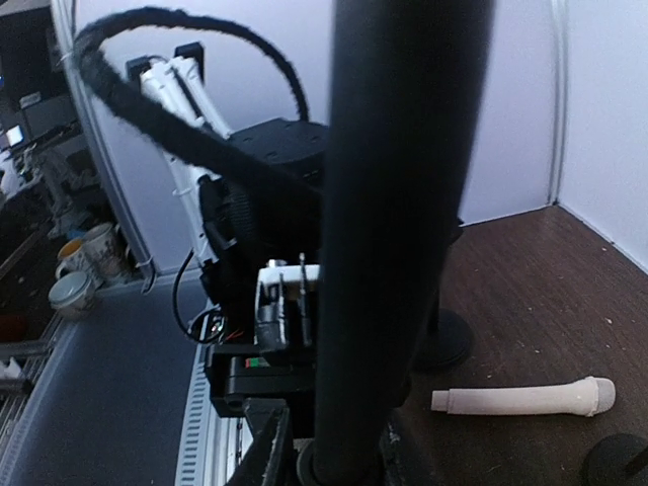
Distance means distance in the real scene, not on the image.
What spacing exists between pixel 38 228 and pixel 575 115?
4489 millimetres

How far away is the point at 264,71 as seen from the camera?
0.567 m

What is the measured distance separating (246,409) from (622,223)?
0.784 m

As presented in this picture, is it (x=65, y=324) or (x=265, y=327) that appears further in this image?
(x=65, y=324)

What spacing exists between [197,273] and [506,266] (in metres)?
0.627

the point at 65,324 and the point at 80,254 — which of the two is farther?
the point at 80,254

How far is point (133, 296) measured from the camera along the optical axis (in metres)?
0.674

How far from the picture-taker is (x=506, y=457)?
0.967 ft

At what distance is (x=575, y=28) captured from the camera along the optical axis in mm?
518

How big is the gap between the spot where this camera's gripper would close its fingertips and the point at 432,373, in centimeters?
37.6

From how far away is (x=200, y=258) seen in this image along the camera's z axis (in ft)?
1.493

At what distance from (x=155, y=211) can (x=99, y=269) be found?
0.223 meters

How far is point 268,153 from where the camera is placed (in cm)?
16.5

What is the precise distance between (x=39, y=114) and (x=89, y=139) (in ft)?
0.690

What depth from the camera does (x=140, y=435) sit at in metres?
0.379

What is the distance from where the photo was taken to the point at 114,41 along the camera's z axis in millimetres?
483

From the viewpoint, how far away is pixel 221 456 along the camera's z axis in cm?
35.3

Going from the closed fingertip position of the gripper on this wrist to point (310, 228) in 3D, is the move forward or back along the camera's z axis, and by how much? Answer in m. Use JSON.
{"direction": "forward", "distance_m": 0.086}

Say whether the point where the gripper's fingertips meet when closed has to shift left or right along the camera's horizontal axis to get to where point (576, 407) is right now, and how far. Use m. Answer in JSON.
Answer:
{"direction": "right", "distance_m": 0.285}

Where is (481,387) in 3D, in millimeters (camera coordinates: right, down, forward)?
(195, 188, 383)

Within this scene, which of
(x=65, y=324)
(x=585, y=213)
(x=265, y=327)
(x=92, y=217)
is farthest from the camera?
(x=92, y=217)

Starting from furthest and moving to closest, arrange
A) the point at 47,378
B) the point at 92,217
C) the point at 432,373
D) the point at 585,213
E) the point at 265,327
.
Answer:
the point at 92,217 → the point at 585,213 → the point at 47,378 → the point at 432,373 → the point at 265,327

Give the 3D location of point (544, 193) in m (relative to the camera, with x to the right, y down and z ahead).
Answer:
(0.562, -0.122, 0.772)

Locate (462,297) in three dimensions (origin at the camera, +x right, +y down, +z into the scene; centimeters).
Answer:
(21.9, 9.3, 53.1)

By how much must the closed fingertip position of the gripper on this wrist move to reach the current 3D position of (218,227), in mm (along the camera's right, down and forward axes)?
(-83, -64, 153)

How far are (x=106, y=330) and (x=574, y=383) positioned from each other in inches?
31.34

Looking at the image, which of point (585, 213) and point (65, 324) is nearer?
point (65, 324)
